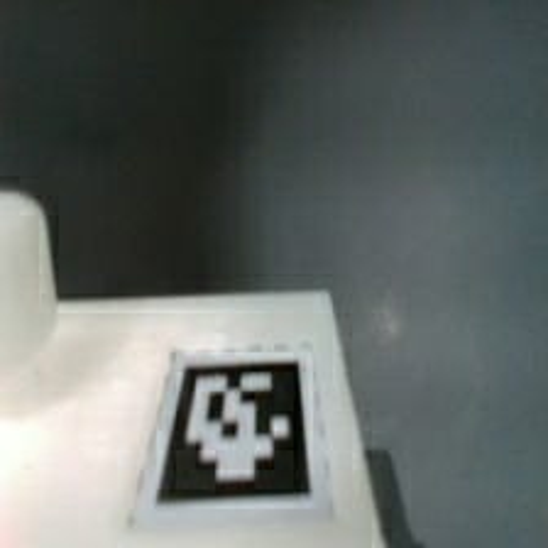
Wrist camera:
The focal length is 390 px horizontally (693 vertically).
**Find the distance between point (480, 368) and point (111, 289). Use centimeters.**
roughly 14.0 centimeters

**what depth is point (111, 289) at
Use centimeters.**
Roughly 13.1 centimeters.

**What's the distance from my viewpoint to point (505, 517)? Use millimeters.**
It's 173 millimeters away.

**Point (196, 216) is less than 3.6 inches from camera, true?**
Nope.

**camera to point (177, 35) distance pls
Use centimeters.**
It's about 11.6 centimeters away.

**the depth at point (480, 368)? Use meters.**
It's roughly 0.154 meters from the lens.

